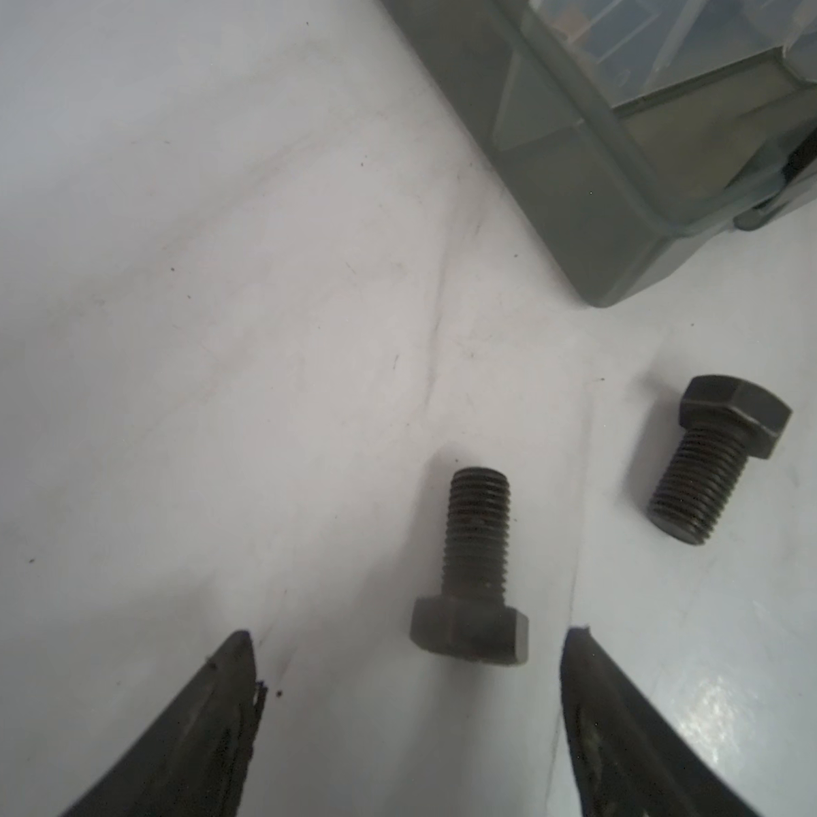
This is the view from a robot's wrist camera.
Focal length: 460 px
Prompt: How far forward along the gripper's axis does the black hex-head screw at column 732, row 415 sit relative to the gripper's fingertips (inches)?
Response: About 1.5 inches.

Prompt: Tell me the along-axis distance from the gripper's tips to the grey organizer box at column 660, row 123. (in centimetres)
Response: 13.4 centimetres forward.

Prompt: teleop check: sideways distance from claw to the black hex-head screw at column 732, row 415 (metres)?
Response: Just about 0.080 metres right.

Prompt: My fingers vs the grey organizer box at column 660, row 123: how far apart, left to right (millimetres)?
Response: Close to 93 millimetres right.

